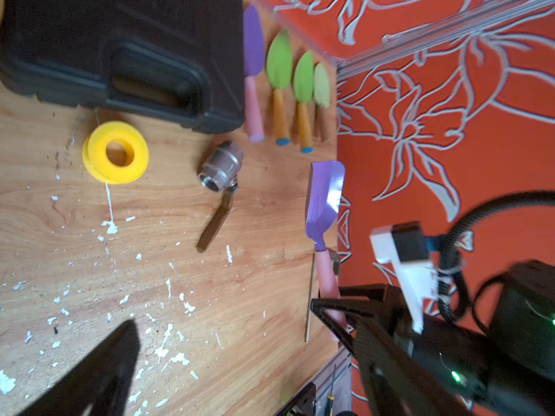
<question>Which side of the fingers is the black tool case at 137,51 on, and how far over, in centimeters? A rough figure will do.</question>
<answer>left 10 cm</answer>
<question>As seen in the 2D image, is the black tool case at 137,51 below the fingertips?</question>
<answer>no</answer>
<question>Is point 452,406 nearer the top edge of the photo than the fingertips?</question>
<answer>no</answer>
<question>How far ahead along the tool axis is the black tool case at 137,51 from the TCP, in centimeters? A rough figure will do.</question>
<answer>19 cm</answer>
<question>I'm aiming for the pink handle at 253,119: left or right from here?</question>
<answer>right</answer>
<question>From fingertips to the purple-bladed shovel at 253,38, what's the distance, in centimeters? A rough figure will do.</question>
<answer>43 cm</answer>
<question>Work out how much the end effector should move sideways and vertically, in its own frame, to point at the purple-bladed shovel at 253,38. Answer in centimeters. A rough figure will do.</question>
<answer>right 2 cm; up 13 cm</answer>
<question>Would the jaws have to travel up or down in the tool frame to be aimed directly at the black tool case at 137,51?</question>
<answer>up</answer>
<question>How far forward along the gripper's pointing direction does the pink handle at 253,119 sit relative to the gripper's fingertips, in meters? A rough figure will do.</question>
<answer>0.32 m</answer>
